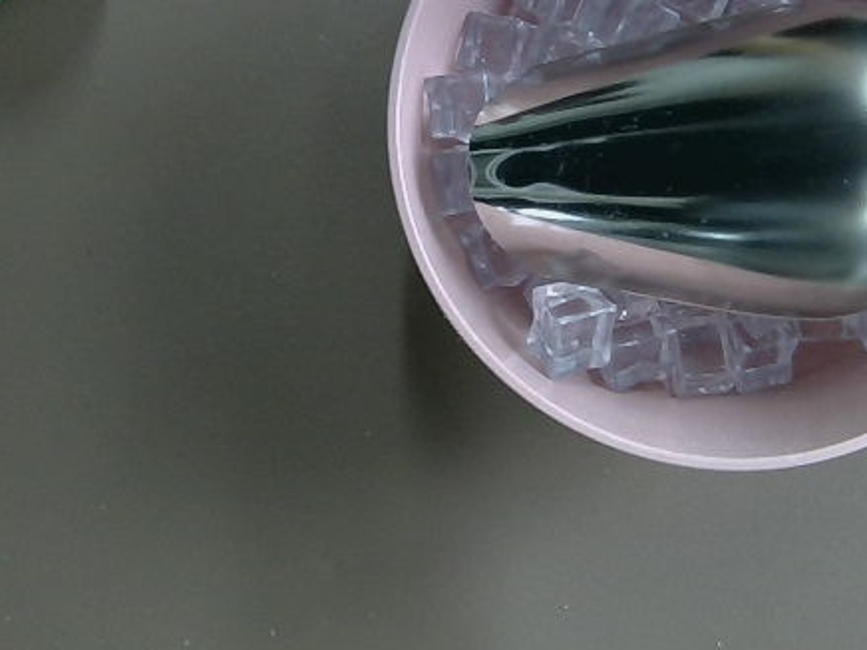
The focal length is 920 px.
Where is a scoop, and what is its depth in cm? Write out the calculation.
Pixel: (772, 163)
Endpoints: (801, 12), (831, 315)
Size in the image = √((831 − 801)² + (315 − 12)²) = 304 px
True size ≈ 8.9 cm
Depth = focal length × true size ÷ size in the image = 920 × 8.9 ÷ 304 = 26.9 cm
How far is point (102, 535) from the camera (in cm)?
35.2
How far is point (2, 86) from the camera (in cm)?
36.4
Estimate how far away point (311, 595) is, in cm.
35.1
